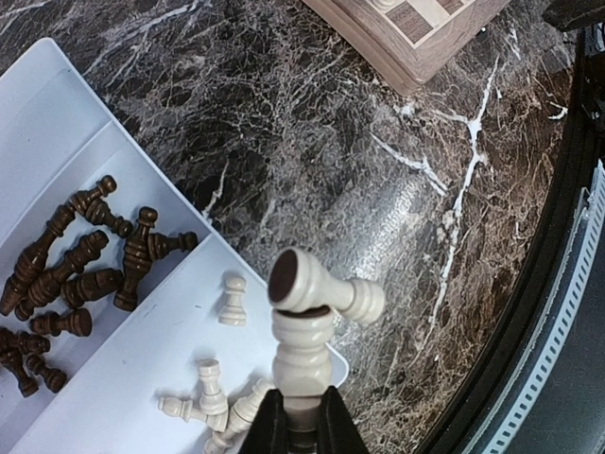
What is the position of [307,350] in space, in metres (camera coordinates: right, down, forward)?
(0.003, 0.031, 0.079)

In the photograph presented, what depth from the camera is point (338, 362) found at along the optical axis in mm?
162

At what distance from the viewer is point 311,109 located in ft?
0.66

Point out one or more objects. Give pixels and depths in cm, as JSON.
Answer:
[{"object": "white tray", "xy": [57, 113], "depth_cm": 16.1}]

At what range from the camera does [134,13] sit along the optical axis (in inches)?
6.87

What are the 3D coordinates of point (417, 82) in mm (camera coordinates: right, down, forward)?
(83, -98, 193)

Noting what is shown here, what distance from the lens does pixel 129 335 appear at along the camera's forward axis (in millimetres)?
168

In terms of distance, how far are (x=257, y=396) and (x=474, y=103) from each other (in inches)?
10.79

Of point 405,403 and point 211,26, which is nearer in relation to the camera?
point 211,26

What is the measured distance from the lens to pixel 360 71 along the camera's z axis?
0.21 m

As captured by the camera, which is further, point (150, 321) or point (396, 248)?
point (396, 248)

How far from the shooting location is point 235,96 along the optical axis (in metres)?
0.19

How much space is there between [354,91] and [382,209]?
8.3cm

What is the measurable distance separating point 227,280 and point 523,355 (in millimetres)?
273

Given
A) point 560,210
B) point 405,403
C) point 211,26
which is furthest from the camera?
point 560,210

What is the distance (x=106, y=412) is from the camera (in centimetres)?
16.1

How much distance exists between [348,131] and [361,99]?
0.03 metres

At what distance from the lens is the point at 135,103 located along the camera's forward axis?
0.17m
